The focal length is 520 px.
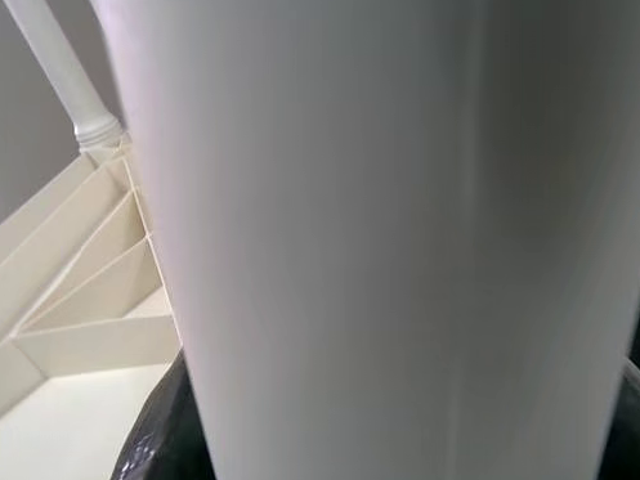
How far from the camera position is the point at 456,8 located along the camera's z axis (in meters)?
0.035

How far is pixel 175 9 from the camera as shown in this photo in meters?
0.036

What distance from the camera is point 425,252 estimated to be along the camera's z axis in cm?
4.3

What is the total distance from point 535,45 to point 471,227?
14 mm

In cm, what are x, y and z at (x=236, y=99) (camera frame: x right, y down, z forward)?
(-0.6, -1.1, 3.9)

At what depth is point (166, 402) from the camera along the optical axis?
6.3 centimetres

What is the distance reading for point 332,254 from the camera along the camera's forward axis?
4.4cm

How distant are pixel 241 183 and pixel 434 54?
0.059 feet

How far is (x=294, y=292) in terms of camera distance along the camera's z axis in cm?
4.6

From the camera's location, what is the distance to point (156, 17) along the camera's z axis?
0.121ft

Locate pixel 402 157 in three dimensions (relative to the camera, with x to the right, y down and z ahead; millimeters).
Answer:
(6, -6, 40)

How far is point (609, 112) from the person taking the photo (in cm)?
4.0

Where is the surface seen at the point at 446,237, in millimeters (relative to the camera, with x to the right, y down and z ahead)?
(10, 0, 43)

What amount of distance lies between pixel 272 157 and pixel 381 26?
0.50 inches

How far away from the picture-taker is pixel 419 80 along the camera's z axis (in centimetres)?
3.7
